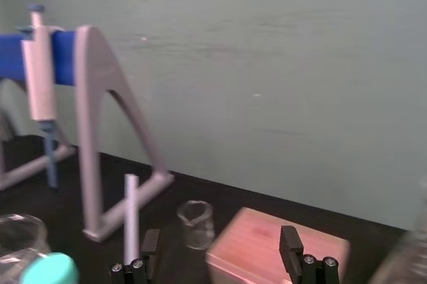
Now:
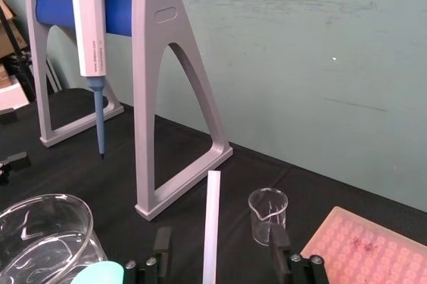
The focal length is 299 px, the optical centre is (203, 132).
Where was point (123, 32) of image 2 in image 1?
[69, 83]
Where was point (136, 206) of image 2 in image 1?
[84, 230]
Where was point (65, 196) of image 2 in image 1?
[22, 217]
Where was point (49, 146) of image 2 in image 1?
[2, 189]
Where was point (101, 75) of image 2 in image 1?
[51, 119]
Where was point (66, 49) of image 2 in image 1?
[17, 100]
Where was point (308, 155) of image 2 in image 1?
[248, 180]
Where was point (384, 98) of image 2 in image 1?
[299, 124]
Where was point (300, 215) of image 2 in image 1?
[227, 223]
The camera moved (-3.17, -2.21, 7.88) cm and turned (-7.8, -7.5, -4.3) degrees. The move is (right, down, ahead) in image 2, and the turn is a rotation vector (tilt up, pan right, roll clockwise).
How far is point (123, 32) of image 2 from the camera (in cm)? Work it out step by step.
Match in image 1: (69, 83)
Lens distortion: small
With the camera's turn undone = (69, 83) rotated by (7.8, 7.5, 4.3) degrees = (115, 35)
Shift in x = 115 − 123 = -8 px, too small to triangulate
Estimated depth ≈ 31.6 cm
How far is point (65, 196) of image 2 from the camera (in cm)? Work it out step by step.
Match in image 1: (22, 217)
Lens distortion: small
With the camera's turn undone = (22, 217) rotated by (7.8, 7.5, 4.3) degrees = (72, 159)
Shift in y = 159 − 196 = -37 px
Pixels from centre = 159 − 132 = 27 px
Depth = (focal length × move down − pixels from centre × move ahead) ÷ shift = (299 × (-2.21) − 27 × 7.88) ÷ (-37) = (-660.79 − 212.76) ÷ (-37) = -873.55 ÷ (-37) = 23.6 cm
